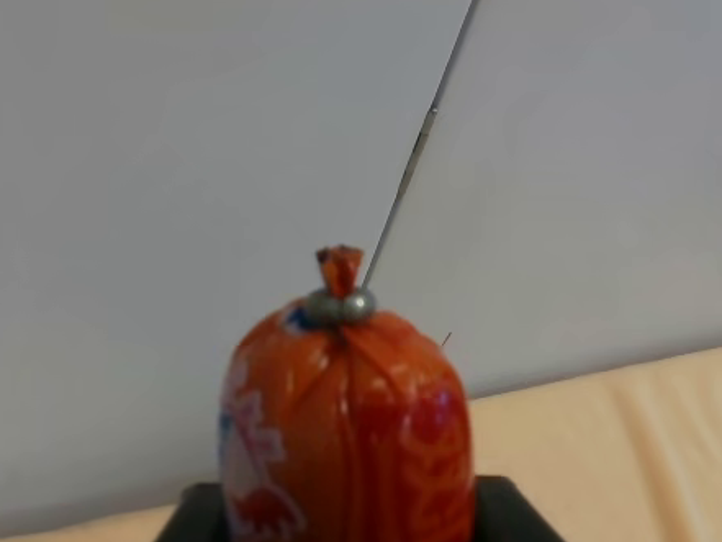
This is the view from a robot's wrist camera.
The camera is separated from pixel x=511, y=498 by 4.2 inches.
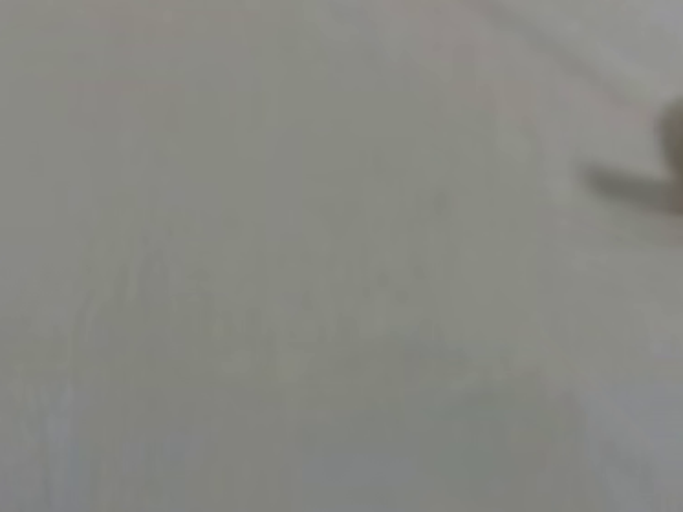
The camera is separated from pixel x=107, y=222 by 17.4 inches.
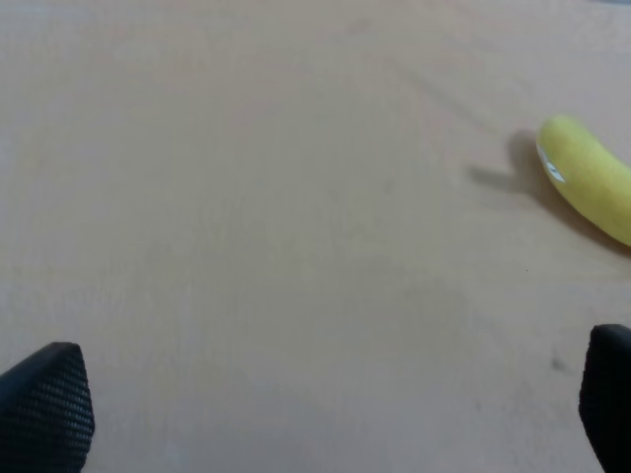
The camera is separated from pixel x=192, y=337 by 15.1 inches.
